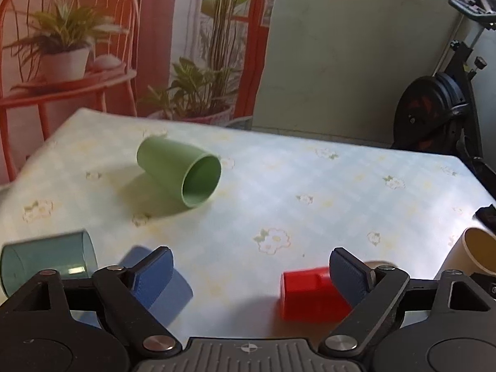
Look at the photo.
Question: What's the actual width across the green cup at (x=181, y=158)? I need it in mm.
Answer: 62 mm

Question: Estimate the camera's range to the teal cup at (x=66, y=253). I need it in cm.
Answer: 22.3 cm

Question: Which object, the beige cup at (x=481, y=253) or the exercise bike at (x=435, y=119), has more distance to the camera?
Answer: the exercise bike

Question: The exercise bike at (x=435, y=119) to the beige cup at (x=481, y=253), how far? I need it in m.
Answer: 1.057 m

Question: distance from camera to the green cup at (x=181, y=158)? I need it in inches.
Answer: 13.9 in

